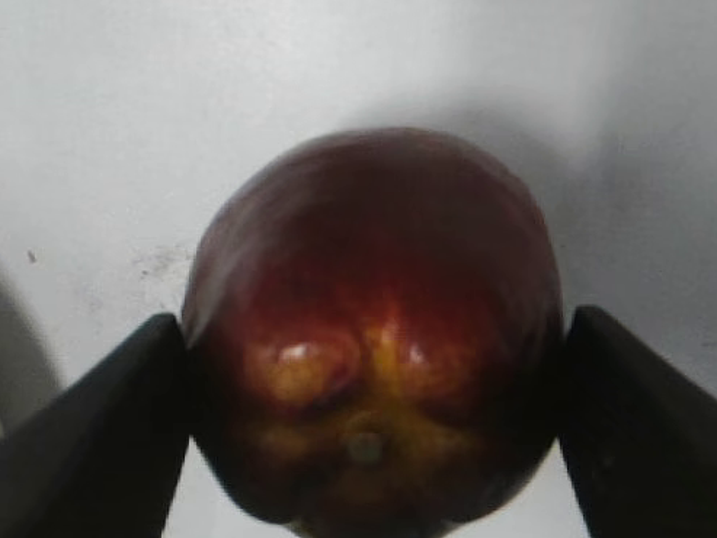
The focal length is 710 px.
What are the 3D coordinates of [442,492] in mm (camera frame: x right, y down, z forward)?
(12, 31, 102)

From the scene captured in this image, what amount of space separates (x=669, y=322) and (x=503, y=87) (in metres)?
0.077

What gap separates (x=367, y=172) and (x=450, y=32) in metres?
0.077

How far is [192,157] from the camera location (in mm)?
195

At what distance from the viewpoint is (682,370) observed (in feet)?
0.637

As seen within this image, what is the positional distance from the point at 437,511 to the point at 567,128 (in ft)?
0.358

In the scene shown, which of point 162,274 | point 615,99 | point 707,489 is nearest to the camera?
point 707,489

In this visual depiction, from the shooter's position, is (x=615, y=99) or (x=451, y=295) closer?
(x=451, y=295)

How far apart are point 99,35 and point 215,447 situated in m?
0.126

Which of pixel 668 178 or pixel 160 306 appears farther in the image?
pixel 160 306

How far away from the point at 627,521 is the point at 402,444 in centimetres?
3.2

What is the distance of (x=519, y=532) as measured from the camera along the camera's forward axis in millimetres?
220

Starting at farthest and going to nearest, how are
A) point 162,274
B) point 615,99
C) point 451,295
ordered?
point 162,274
point 615,99
point 451,295

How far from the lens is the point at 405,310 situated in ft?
0.316

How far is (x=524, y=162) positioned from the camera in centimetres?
18.1

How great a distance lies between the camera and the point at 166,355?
4.30 inches

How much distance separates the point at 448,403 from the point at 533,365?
0.016m

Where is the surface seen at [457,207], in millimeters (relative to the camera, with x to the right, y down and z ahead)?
(15, -10, 110)

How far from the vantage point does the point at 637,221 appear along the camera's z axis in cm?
18.2

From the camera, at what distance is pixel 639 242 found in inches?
7.23

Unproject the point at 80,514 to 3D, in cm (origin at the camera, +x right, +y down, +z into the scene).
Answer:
(-3.1, 2.7, 8.3)

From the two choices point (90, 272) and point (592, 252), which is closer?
point (592, 252)

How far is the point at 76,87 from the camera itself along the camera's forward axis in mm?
192
